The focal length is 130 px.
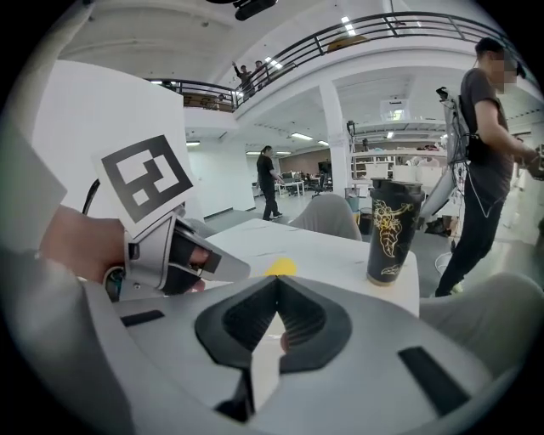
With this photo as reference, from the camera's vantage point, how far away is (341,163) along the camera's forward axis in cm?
172.2

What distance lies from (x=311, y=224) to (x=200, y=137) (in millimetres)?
4422

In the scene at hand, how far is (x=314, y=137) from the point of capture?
5.005 metres

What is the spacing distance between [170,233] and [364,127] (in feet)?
7.604

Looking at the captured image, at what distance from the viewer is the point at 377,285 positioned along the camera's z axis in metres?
0.194

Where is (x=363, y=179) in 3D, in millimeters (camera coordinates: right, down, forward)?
(1326, -523, 1664)

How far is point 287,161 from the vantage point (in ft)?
19.447

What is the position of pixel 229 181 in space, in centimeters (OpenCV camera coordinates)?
(-161.9, -118.5, 434.5)

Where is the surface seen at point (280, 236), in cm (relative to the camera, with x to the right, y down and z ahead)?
(2.4, 8.2, 47.3)

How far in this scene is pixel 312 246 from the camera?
376 mm

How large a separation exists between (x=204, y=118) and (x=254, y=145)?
9.980 ft

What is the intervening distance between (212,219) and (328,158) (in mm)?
5217

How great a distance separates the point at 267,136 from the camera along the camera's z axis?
4.462 meters

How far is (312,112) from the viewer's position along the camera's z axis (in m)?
2.848

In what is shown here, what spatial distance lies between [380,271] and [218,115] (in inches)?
150.67

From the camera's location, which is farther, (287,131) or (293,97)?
(287,131)

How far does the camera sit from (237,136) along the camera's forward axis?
13.268 ft

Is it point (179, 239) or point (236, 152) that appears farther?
point (236, 152)

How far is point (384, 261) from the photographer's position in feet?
0.573

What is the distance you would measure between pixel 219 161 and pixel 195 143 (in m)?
1.109

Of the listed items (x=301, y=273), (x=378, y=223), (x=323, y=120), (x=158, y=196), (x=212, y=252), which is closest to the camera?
(x=158, y=196)

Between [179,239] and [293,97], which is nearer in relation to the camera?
[179,239]

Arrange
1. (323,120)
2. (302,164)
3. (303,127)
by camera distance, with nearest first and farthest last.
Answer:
(323,120) < (303,127) < (302,164)
